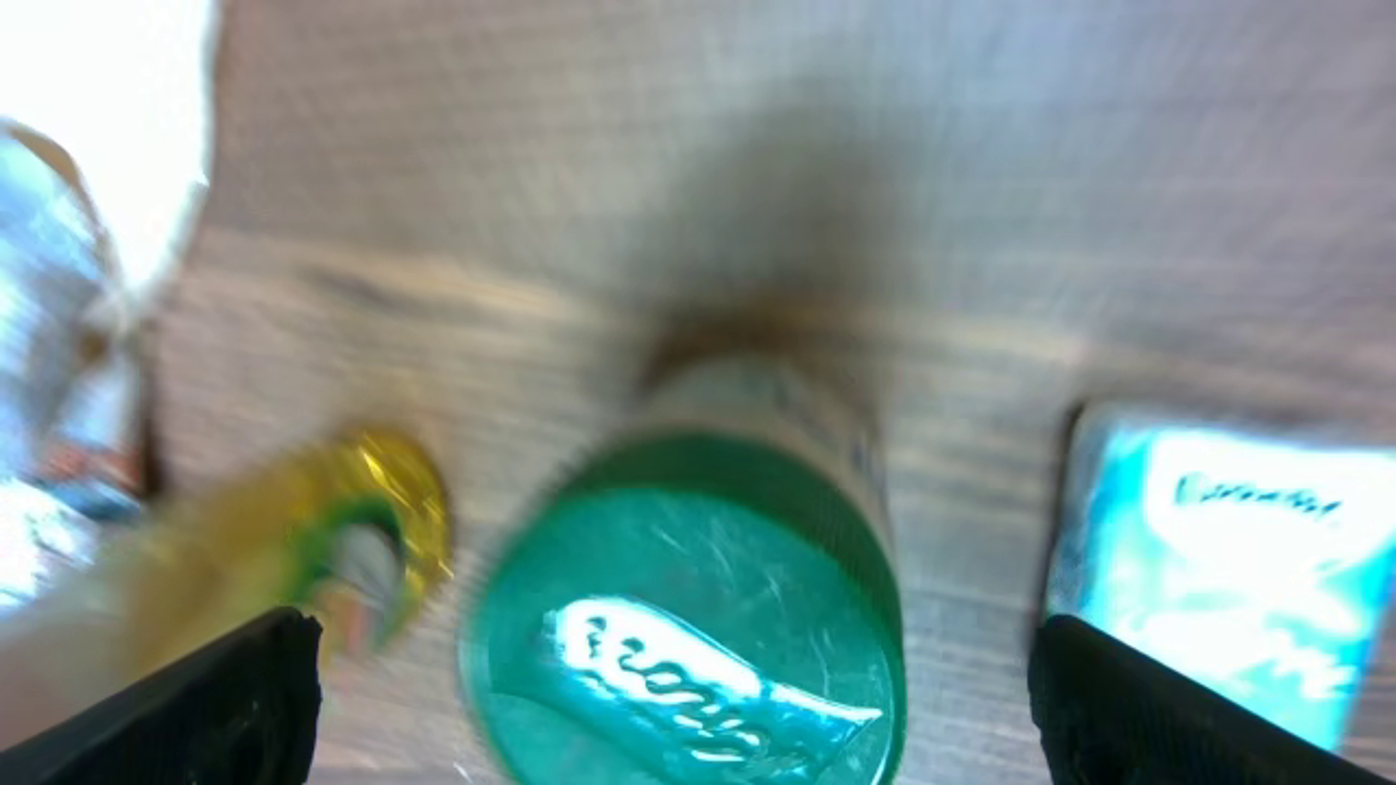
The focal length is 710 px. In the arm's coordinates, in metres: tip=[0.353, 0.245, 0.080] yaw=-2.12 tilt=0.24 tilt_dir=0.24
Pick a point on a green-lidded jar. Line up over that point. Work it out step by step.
Green-lidded jar: pixel (681, 631)
Where the gripper would land: (690, 649)
Gap right in the picture ≈ 0.000 m
Gap up in the picture ≈ 0.006 m
Picture right, in the arm's axes = (cos(yaw), sin(yaw)) = (cos(-2.12), sin(-2.12)) = (-0.522, -0.853)
Picture up, in the arm's axes = (-sin(yaw), cos(yaw)) = (0.853, -0.522)
Move = gap right × picture right + gap up × picture up = 0.000 × (-0.522, -0.853) + 0.006 × (0.853, -0.522) = (0.005, -0.003) m
New position = tip + move = (0.353, 0.245) + (0.005, -0.003) = (0.358, 0.242) m
Distance to move = √(0.005² + (-0.003)²) = 0.006 m
Lined up before the move (within 0.02 m)? 0.006 < 0.02, so yes
